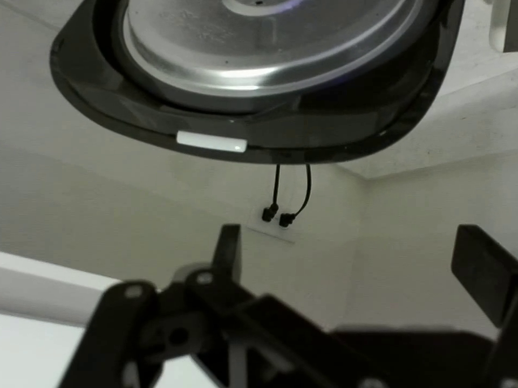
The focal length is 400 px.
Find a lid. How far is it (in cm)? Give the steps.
Pixel: (222, 47)
Edge pixels: (127, 48), (387, 48)
Span in pixels = 387 - 127 = 260 px
Real span ≈ 15.0 cm
Distance = focal length × real span / span in pixels = 400 × 15.0 / 260 = 23.1 cm
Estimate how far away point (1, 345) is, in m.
0.300
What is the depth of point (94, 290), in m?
0.347
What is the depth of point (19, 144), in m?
0.574
